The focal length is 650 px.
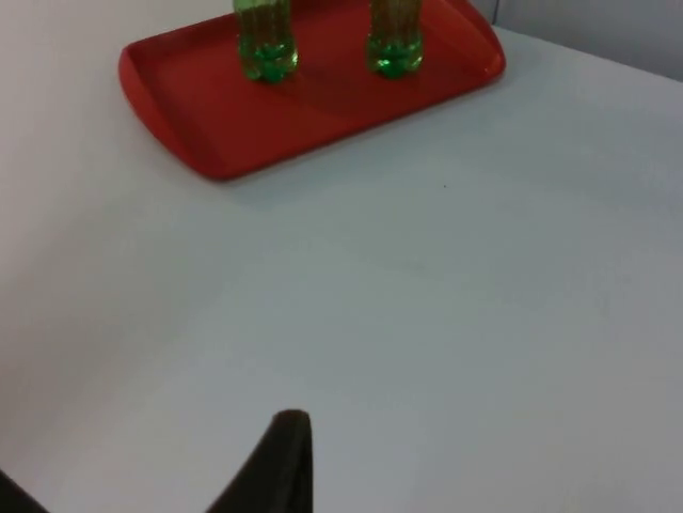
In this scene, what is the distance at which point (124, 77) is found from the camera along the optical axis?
2.166ft

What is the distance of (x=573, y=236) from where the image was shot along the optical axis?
0.533 m

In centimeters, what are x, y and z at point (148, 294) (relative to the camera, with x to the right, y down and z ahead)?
(-14.8, 1.5, 50.4)

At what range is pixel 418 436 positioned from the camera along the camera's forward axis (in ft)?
1.371

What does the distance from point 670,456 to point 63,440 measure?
1.258 feet

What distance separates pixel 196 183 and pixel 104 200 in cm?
8.1

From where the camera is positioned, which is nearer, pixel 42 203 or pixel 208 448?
pixel 208 448

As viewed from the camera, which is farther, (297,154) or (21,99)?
(21,99)

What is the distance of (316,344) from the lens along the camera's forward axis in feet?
1.534

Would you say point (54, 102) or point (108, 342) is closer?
point (108, 342)

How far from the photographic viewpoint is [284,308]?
0.491 m

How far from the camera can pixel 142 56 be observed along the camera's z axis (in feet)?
2.324

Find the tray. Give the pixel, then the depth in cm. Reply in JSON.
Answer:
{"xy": [235, 135], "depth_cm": 62.9}

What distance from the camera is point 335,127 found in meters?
0.631

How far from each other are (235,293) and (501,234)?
0.221 metres

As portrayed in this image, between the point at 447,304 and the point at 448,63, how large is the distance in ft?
1.075

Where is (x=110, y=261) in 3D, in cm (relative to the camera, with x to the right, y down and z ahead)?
(-18.5, -1.1, 52.8)

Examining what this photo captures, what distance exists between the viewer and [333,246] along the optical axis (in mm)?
532
